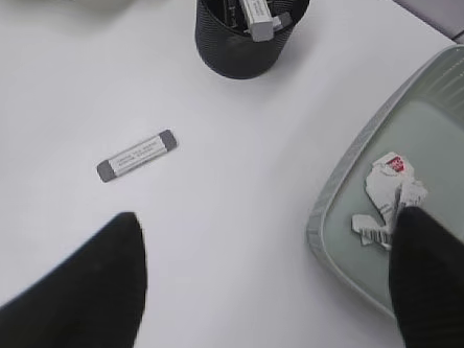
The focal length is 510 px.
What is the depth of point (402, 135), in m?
0.453
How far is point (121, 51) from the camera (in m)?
0.424
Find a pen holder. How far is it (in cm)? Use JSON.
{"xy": [230, 52], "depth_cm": 38.9}
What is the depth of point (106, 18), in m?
0.426
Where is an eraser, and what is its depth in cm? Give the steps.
Position in the image: (135, 157)
Opposite edges: (99, 175), (174, 137)
Size in pixels = √((174 - 99)² + (175 - 137)²) = 84 px
True size ≈ 6.4 cm
Depth = focal length × true size / size in pixels = 510 × 6.4 / 84 = 38.9 cm
